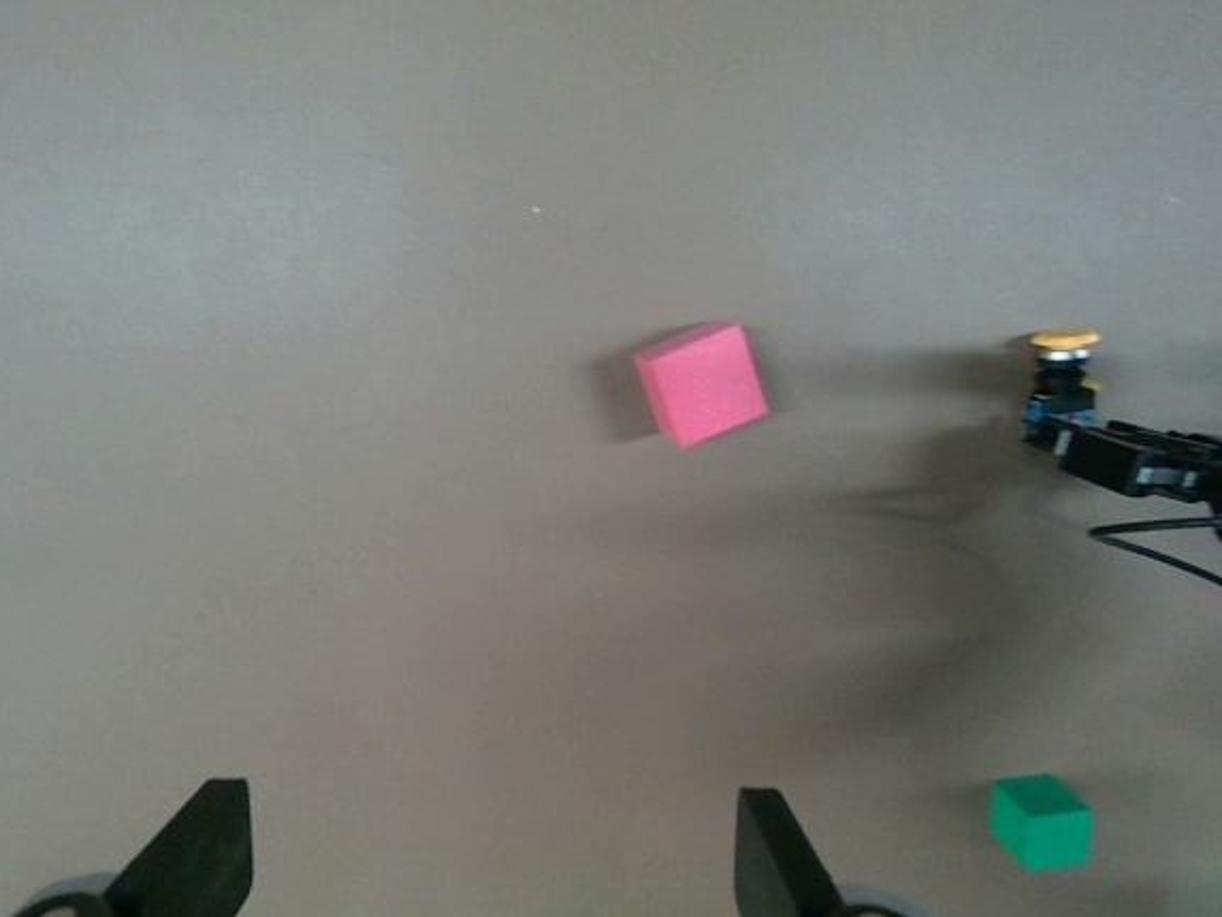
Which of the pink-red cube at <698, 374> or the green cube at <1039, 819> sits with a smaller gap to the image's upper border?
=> the pink-red cube
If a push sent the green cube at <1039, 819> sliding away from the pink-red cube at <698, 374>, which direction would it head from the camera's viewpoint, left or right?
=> right
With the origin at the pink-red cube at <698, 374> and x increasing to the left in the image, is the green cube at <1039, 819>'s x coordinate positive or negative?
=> negative
